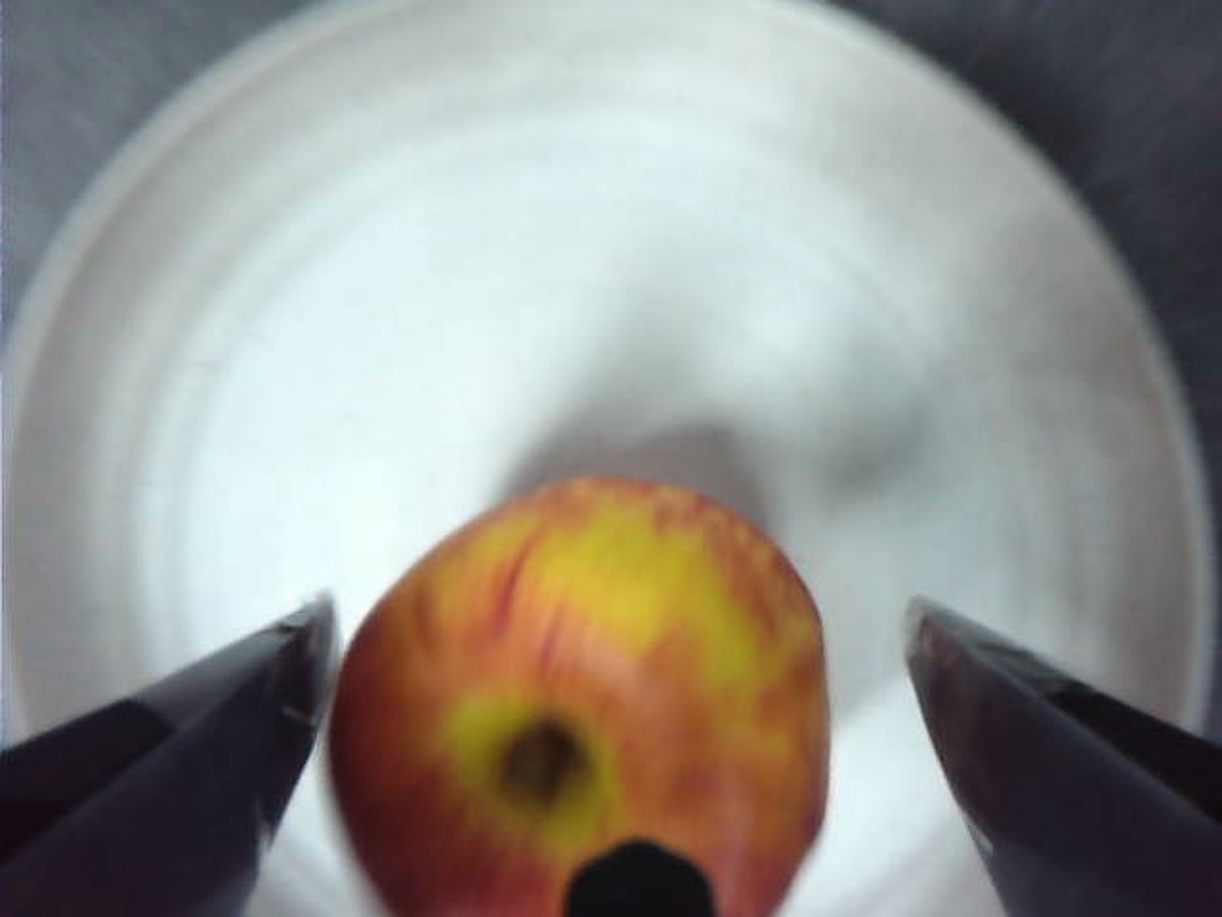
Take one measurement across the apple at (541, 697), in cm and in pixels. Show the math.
Actual span ≈ 6.1 cm
Edges: (337, 697), (825, 697)
Span in the image = 825 - 337 = 488 px
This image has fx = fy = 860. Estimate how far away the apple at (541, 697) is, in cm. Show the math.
Distance = focal length · actual span / span in the image = 860 · 6.1 / 488 = 10.8 cm
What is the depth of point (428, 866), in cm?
10.3
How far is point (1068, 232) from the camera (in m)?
0.14
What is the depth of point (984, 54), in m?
0.15
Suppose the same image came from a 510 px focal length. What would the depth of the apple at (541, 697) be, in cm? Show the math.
Distance = focal length · actual span / span in the image = 510 · 6.1 / 488 = 6.4 cm
